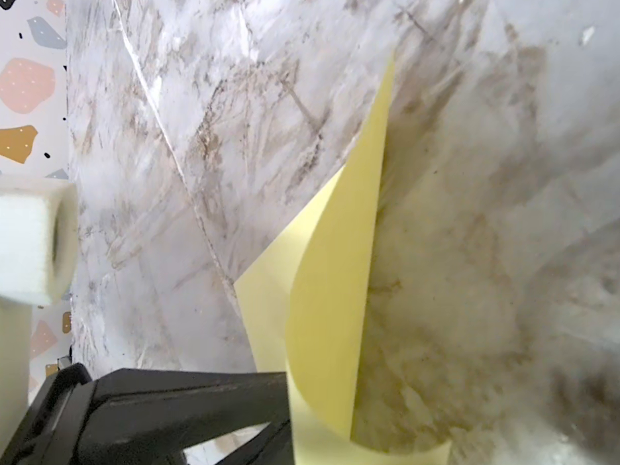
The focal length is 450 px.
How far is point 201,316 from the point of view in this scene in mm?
253

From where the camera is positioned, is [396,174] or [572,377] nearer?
[572,377]

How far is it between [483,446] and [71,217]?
132 millimetres

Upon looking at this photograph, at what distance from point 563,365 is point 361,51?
0.108m

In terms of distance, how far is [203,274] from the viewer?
0.820 feet

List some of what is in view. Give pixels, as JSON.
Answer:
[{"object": "paper", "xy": [338, 297]}]

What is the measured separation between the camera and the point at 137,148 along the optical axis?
0.325m

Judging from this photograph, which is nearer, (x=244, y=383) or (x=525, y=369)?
(x=525, y=369)

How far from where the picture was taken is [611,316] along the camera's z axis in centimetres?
9.7

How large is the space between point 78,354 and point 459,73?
1.650 feet

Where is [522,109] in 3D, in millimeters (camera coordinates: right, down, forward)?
(53, -29, 111)

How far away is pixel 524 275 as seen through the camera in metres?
0.112

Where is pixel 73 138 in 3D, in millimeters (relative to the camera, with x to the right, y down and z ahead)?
(-248, -92, 474)

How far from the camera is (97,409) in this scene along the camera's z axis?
140mm

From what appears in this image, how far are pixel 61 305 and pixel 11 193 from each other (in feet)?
1.714

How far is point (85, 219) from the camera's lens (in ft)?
1.461

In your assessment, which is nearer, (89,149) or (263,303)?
(263,303)

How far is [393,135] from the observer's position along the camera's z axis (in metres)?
0.143
